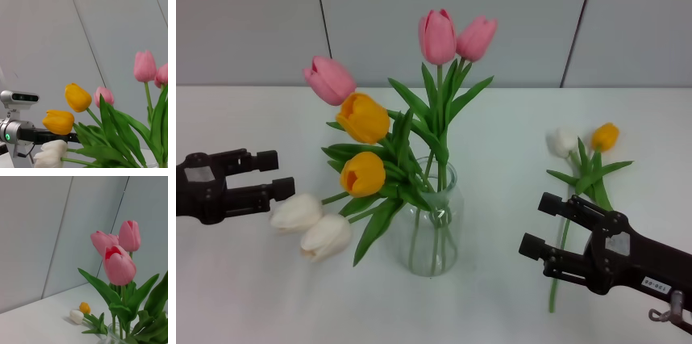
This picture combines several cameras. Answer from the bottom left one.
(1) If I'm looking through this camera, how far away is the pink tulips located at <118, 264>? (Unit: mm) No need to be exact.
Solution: 223
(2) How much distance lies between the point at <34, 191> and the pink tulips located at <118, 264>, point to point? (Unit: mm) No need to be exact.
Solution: 409
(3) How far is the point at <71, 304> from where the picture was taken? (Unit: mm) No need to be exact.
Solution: 757
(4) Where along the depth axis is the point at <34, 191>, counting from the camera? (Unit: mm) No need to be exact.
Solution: 553
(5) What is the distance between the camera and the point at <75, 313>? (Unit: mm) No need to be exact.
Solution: 634
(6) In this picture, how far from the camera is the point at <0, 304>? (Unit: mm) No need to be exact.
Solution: 585
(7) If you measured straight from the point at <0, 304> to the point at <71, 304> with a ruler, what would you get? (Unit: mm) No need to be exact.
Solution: 252
